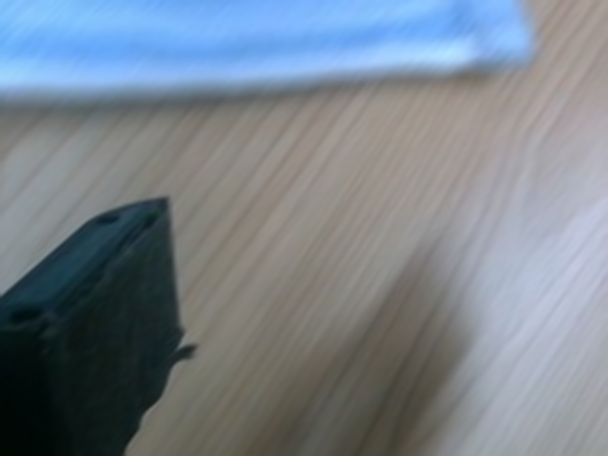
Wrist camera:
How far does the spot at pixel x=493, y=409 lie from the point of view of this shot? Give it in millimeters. 138 mm
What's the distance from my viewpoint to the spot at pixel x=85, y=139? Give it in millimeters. 144 mm
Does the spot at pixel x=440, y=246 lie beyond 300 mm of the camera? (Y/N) N
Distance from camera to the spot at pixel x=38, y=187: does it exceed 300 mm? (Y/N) N
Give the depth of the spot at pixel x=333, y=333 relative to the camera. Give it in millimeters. 140 mm
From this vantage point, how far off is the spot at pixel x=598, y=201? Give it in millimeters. 146 mm
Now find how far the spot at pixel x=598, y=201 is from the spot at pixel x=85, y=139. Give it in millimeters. 124 mm
